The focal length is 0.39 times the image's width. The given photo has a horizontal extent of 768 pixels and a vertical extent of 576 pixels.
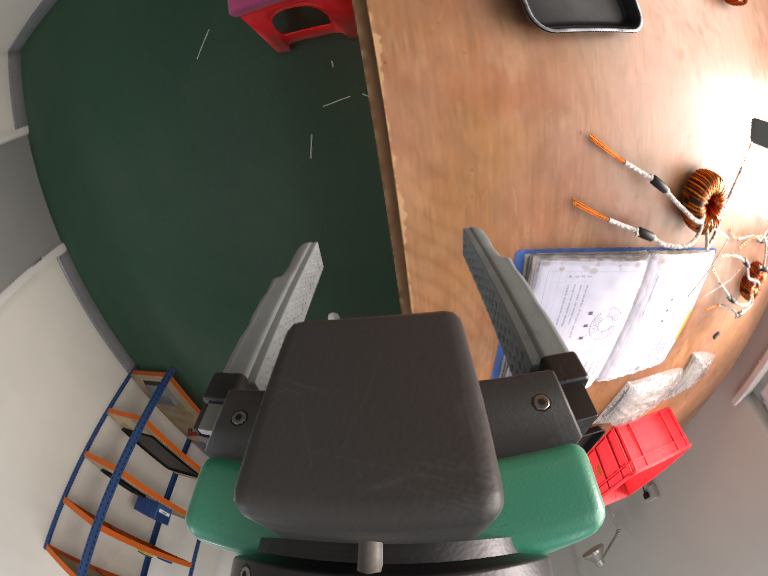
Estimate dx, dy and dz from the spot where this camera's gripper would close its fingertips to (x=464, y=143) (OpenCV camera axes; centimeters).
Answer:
(7.6, -12.0, 9.9)

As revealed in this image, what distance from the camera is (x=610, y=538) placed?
1.117 meters

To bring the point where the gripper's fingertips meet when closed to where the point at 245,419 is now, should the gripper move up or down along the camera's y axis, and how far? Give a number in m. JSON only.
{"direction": "down", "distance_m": 0.053}

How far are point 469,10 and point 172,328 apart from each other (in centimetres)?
188.3

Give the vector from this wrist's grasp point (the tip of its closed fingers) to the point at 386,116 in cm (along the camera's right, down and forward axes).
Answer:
(-0.2, -14.0, 8.7)

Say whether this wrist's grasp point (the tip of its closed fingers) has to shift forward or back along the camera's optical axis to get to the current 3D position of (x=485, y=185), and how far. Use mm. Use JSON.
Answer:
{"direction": "forward", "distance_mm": 122}

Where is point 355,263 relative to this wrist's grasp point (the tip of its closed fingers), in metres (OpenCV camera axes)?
(-0.118, -0.075, 1.031)

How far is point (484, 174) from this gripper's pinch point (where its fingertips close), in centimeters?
17.9

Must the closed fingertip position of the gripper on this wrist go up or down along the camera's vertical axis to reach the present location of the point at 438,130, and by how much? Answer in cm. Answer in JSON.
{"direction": "up", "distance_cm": 13.0}

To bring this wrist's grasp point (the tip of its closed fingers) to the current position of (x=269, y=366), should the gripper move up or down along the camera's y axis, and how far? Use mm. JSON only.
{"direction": "down", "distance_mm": 49}

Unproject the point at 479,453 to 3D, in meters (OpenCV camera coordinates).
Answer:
(0.011, 0.018, 0.029)

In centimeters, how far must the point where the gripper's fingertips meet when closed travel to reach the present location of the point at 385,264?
103.4

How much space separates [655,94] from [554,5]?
0.169 m

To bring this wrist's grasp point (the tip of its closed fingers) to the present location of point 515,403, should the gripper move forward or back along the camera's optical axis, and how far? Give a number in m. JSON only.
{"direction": "back", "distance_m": 0.111}

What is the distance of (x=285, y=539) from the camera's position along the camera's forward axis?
33mm

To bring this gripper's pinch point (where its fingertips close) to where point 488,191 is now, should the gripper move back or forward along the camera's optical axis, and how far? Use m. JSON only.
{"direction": "forward", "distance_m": 0.125}

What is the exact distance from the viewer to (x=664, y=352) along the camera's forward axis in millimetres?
427

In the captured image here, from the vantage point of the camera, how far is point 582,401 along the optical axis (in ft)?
0.204

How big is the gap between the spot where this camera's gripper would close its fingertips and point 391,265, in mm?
1036

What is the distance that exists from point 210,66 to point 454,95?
1.055 meters
